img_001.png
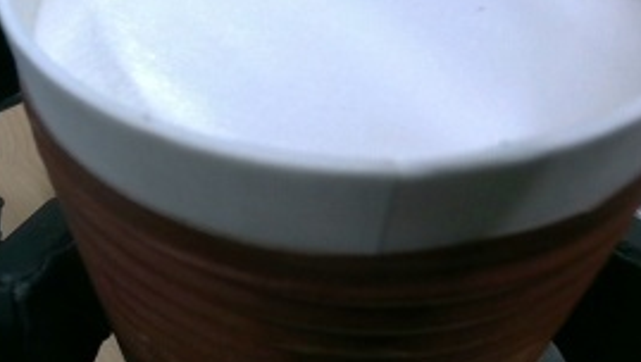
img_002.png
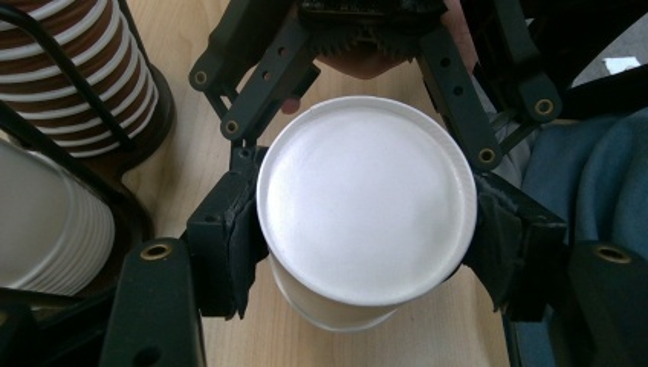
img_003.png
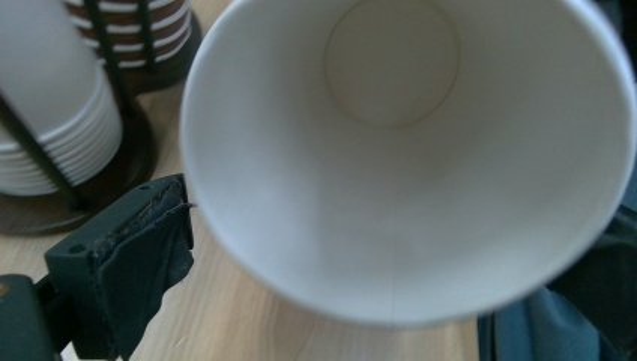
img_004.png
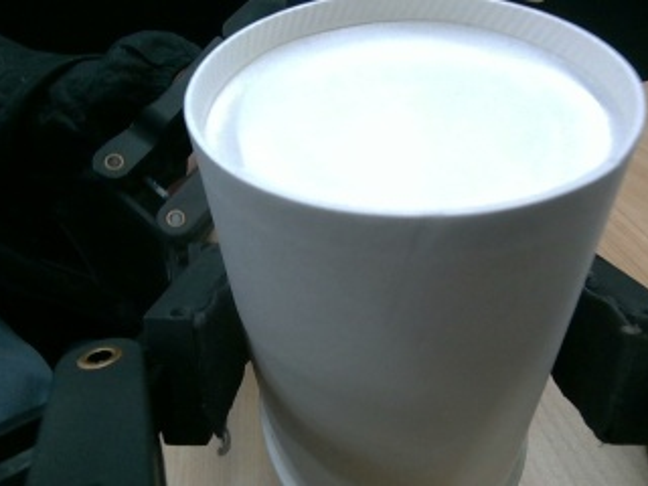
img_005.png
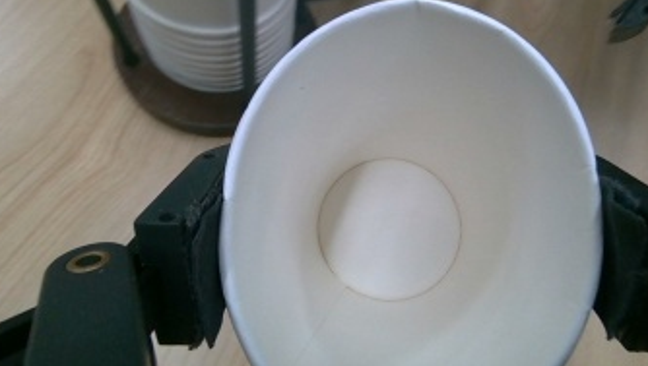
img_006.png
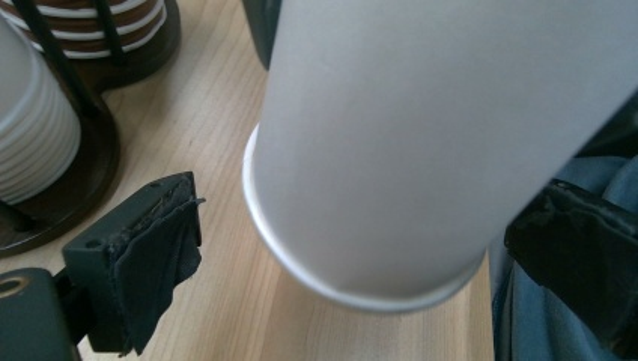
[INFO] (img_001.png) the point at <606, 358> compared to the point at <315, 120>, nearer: the point at <315, 120>
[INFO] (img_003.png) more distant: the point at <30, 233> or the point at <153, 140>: the point at <153, 140>
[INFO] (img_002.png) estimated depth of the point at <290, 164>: 0.085 m
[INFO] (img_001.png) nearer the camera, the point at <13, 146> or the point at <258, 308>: the point at <258, 308>
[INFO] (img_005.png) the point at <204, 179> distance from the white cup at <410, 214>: 0.062 m
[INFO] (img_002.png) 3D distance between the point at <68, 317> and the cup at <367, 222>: 0.062 m
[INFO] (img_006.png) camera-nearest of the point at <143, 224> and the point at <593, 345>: the point at <143, 224>
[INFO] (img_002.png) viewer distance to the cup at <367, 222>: 0.080 m
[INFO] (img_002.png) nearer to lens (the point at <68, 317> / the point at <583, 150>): the point at <68, 317>
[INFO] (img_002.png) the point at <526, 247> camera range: 0.071 m
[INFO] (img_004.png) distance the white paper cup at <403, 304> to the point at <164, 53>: 0.258 m
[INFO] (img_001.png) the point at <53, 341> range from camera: 0.067 m
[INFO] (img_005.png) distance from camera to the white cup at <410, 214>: 0.120 m
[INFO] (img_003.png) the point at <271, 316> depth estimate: 0.186 m
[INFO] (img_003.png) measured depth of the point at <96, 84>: 0.155 m
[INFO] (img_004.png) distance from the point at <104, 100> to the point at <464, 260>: 0.274 m
